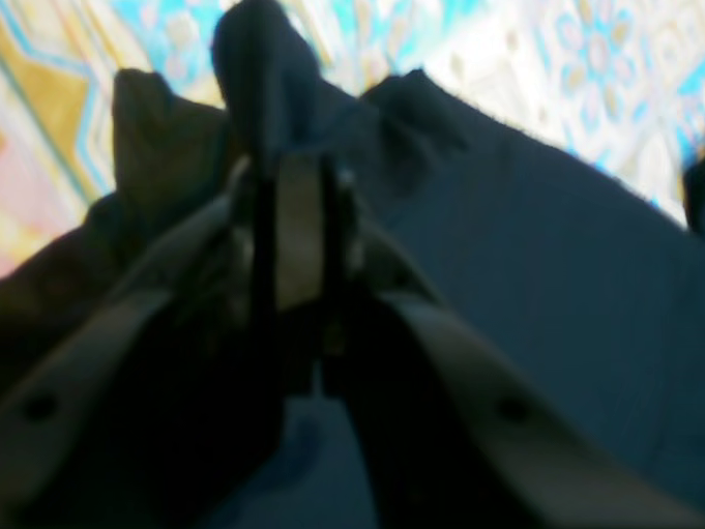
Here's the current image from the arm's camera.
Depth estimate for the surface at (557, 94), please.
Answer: About 23.6 cm from the camera.
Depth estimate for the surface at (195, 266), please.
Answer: About 9.1 cm from the camera.
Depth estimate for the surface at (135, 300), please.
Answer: About 8.3 cm from the camera.
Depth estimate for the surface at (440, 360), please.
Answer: About 7.6 cm from the camera.
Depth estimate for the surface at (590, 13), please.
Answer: About 24.9 cm from the camera.
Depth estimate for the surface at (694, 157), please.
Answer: About 31.9 cm from the camera.
